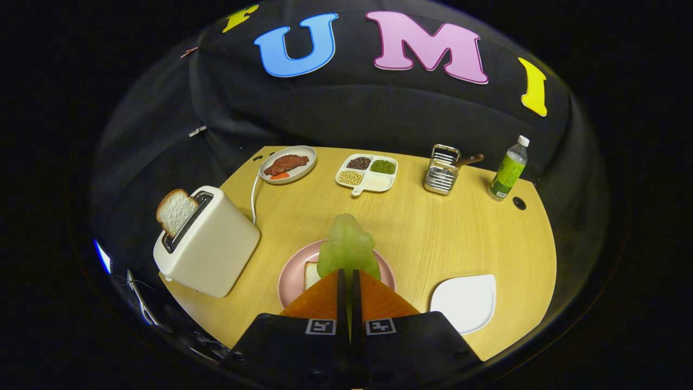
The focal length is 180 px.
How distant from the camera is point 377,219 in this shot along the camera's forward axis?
39.4 cm

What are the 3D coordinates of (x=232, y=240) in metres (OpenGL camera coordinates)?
(-0.231, -0.085, -0.284)

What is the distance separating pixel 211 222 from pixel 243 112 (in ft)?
2.400

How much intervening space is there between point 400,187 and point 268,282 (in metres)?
0.414

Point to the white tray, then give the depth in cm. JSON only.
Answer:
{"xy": [465, 300], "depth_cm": 21.8}

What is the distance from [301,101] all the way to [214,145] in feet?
2.012

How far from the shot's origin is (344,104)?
0.540 meters

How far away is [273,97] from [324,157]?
387mm

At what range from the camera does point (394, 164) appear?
51.8cm

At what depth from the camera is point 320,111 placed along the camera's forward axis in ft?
1.922

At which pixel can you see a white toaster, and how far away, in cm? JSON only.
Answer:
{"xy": [208, 241], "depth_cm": 22.8}

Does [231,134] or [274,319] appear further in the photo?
[231,134]

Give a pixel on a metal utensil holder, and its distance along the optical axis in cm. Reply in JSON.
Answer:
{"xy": [443, 169], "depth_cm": 38.6}

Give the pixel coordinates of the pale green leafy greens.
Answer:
(346,246)

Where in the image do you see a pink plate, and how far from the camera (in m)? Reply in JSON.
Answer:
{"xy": [292, 275], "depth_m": 0.286}

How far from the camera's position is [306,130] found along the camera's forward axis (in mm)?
672

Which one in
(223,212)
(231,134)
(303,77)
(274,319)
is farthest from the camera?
(231,134)

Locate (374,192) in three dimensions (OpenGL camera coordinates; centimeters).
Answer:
(6.2, 2.9, -45.9)

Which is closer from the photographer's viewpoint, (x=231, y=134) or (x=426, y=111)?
(x=426, y=111)

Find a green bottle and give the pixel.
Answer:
(508, 169)

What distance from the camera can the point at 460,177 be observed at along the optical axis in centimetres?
46.8

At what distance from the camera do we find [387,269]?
0.277m

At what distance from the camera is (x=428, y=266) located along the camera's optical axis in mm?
295
